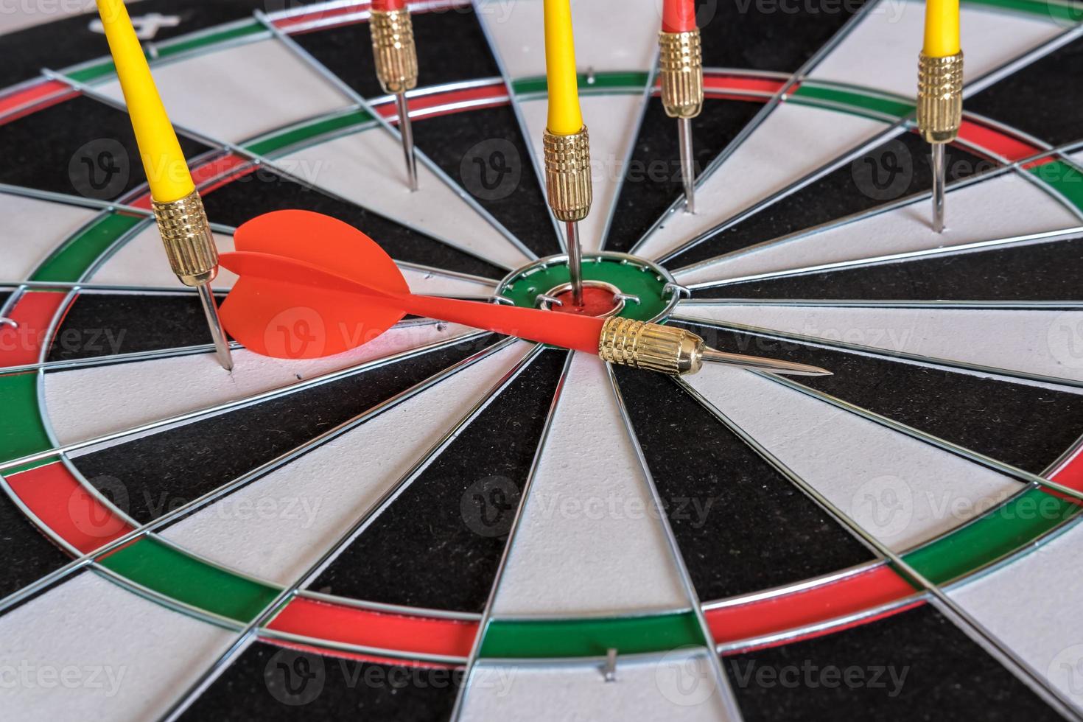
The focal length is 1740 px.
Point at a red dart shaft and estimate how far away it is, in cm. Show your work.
Pixel: (426, 306)
Edges: (219, 258), (599, 336)
Span in the image = sqrt((599 - 219)**2 + (336 - 258)**2) = 388 px
True span ~ 6.8 cm
Distance from the camera = focal length * true span / span in the image = 1740 * 6.8 / 388 = 30.5 cm
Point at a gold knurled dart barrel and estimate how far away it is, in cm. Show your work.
Pixel: (650, 346)
Edges: (599, 337), (702, 356)
Span in the image = sqrt((702 - 599)**2 + (356 - 337)**2) = 105 px
True span ~ 1.7 cm
Distance from the camera = focal length * true span / span in the image = 1740 * 1.7 / 105 = 28.2 cm
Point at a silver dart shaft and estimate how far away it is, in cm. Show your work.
Pixel: (762, 364)
Edges: (703, 354), (832, 375)
Span in the image = sqrt((832 - 703)**2 + (375 - 354)**2) = 131 px
True span ~ 2.1 cm
Distance from the camera = focal length * true span / span in the image = 1740 * 2.1 / 131 = 27.9 cm
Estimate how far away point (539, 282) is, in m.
0.33
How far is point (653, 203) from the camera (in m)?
0.35
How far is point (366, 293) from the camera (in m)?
0.31
